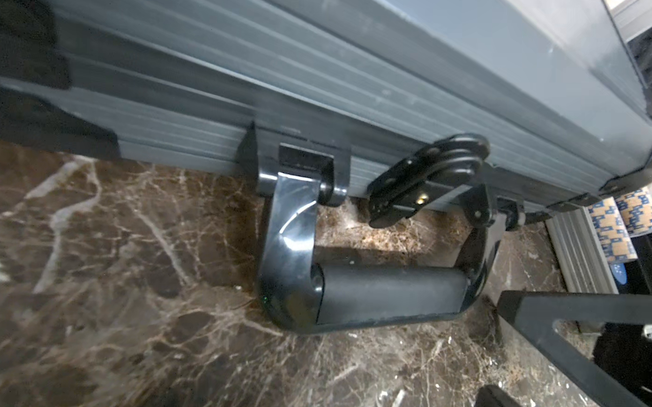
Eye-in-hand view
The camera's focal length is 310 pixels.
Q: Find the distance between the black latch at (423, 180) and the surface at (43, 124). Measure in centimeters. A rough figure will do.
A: 12 centimeters
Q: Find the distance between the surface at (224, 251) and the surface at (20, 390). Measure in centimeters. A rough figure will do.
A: 7 centimeters
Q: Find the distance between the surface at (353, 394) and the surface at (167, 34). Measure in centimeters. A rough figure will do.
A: 13 centimeters
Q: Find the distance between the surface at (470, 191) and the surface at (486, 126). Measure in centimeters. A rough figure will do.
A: 5 centimeters
